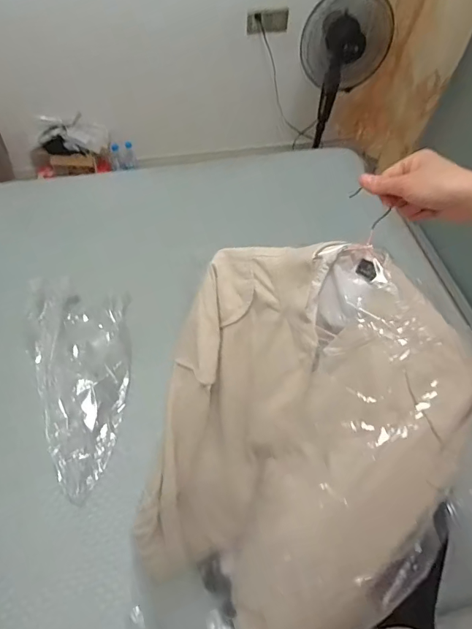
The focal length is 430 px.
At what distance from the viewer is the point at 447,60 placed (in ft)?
5.709

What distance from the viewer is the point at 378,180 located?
506mm

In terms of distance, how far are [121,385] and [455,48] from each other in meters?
1.716

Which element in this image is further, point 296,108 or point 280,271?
point 296,108

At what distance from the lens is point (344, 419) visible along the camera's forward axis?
2.016 ft

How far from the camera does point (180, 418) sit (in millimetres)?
713

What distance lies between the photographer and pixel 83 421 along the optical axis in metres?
1.051

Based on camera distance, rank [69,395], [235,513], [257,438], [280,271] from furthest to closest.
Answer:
[69,395]
[235,513]
[257,438]
[280,271]

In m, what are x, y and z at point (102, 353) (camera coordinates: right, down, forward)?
(-0.353, 0.104, 1.125)

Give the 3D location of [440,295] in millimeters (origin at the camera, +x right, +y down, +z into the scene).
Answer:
(872, -77, 1883)

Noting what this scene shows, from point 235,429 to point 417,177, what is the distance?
436 mm

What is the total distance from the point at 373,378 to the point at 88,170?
6.178 feet

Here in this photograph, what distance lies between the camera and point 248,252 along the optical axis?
62.3cm

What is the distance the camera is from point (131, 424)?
1.103m

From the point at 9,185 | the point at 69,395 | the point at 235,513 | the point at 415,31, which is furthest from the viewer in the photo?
the point at 415,31

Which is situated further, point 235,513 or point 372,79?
point 372,79

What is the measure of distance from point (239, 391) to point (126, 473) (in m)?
0.555

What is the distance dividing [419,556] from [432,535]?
0.111 feet

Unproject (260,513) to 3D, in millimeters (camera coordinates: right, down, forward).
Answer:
(40, 332, 705)

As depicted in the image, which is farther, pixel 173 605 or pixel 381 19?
pixel 381 19

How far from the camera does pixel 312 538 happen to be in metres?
0.629

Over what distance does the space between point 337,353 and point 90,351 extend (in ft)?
2.400

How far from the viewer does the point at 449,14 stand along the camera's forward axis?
1.647 meters
